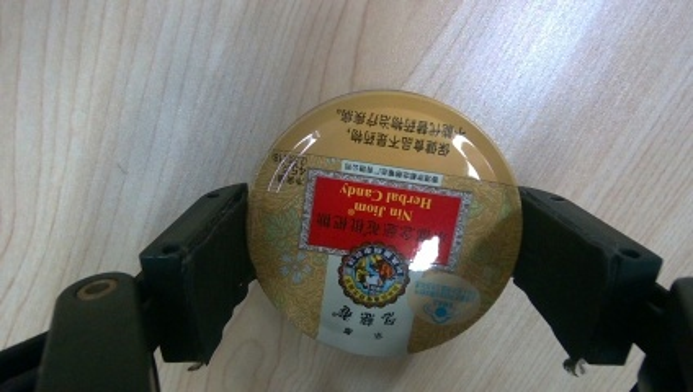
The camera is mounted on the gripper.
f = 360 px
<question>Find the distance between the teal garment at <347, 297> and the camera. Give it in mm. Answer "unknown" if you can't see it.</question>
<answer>unknown</answer>
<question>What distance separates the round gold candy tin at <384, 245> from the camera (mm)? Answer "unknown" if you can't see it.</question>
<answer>About 80 millimetres</answer>
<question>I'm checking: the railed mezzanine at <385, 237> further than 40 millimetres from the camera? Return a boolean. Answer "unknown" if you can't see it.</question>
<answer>unknown</answer>
